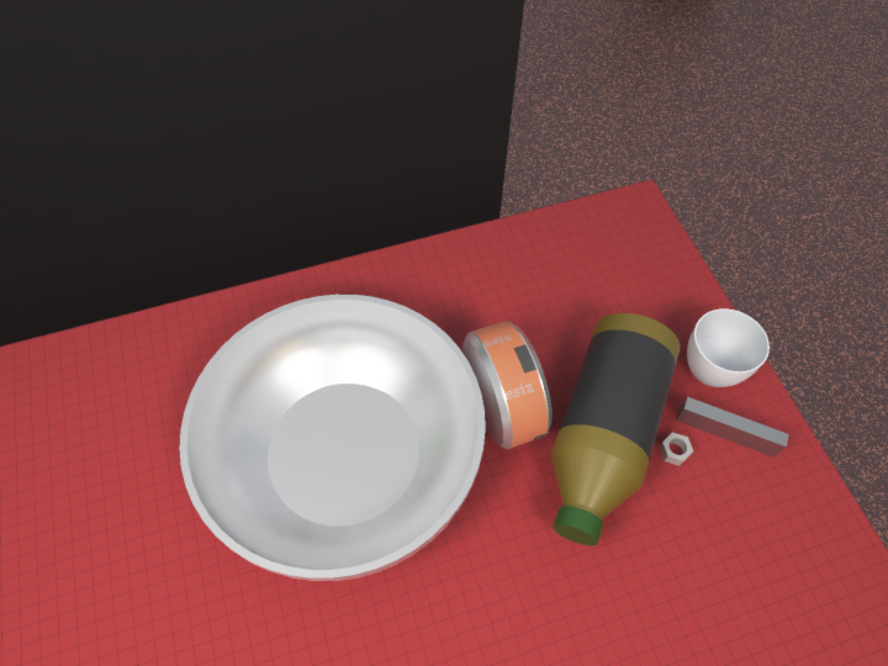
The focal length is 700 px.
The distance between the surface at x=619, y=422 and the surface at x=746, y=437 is 114 mm.
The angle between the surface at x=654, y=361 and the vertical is 64°.
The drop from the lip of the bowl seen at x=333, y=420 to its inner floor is 55 mm.
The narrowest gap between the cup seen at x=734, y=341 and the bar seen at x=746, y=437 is 21 mm.
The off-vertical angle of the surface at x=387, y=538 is 52°.
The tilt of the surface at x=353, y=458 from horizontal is 0°.
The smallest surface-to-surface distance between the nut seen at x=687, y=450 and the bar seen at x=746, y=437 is 15 mm.
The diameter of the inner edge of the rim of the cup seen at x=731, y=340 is 52 mm.
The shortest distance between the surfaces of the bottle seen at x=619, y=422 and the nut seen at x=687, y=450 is 14 mm.
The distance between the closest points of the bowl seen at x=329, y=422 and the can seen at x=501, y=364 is 3 mm.
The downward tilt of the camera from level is 60°.
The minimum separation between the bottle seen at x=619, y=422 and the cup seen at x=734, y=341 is 11 mm.
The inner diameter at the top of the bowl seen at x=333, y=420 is 189 mm.
